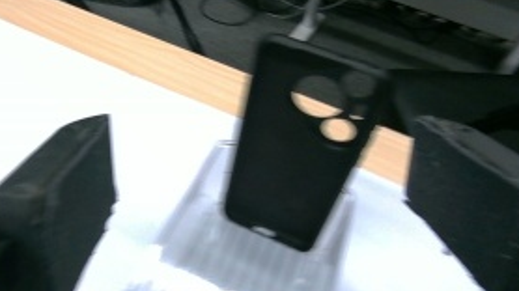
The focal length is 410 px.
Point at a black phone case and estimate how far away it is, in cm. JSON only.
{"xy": [294, 165], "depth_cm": 26.6}
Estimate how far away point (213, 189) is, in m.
0.310
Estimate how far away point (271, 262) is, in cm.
30.3
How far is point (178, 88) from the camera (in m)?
0.466
